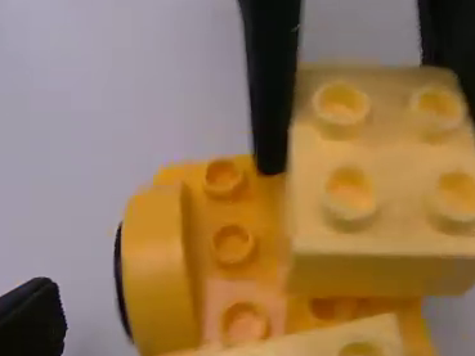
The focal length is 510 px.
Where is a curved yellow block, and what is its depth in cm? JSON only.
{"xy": [158, 292], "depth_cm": 8.2}
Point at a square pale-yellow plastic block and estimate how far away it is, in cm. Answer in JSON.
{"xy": [393, 215], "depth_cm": 7.5}
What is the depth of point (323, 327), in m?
0.080
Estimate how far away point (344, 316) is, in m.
0.083
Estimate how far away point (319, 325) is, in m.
0.080
